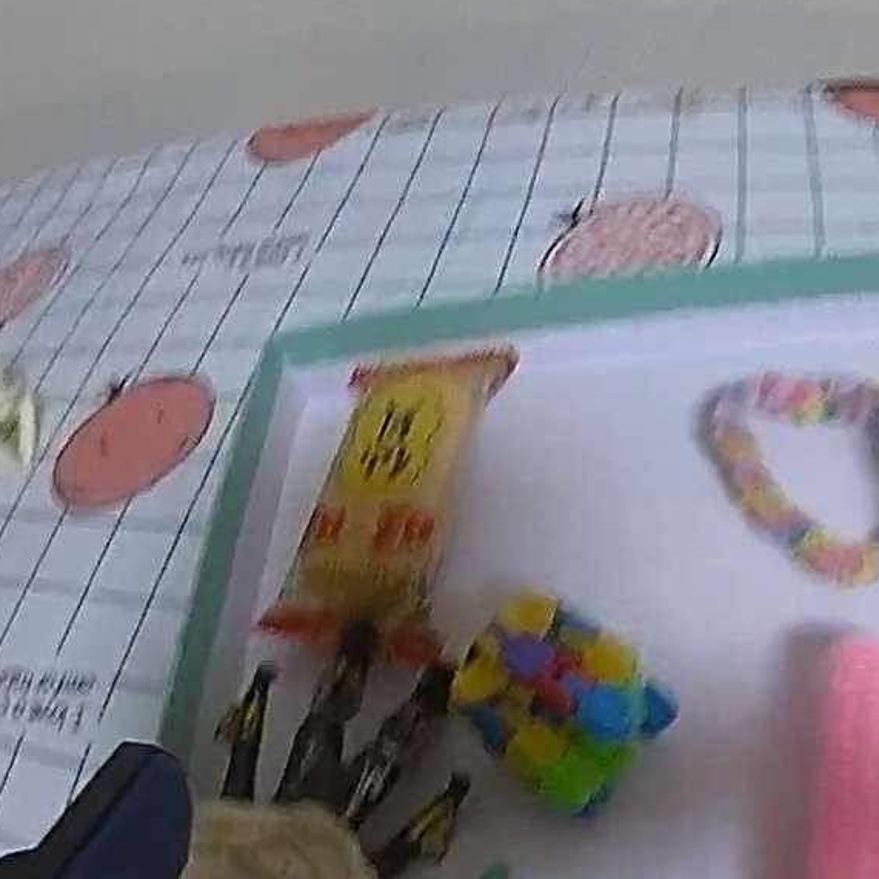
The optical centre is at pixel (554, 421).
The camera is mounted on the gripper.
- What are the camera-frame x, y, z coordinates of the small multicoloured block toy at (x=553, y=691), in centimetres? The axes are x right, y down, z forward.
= (-0.4, 4.5, 19.2)
